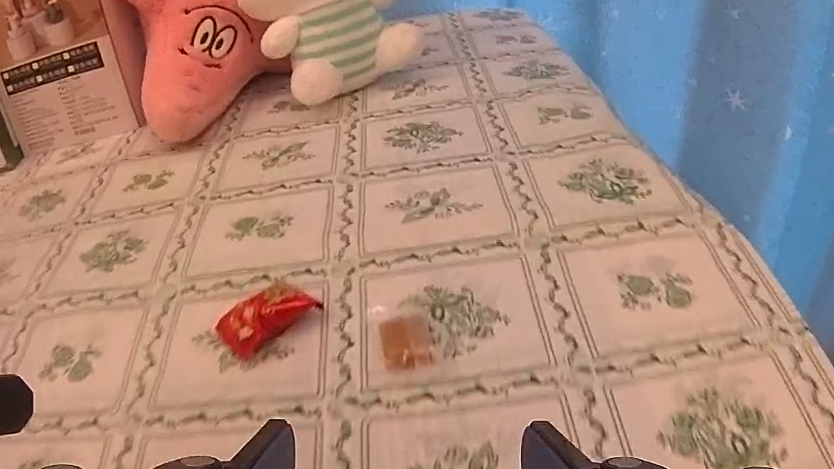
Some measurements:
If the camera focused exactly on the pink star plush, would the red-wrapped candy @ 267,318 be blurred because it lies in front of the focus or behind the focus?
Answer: in front of the focus
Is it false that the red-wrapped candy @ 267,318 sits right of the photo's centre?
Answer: yes
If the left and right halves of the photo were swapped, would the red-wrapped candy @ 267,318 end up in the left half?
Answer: no
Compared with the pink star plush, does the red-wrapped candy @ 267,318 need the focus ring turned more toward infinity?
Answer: no
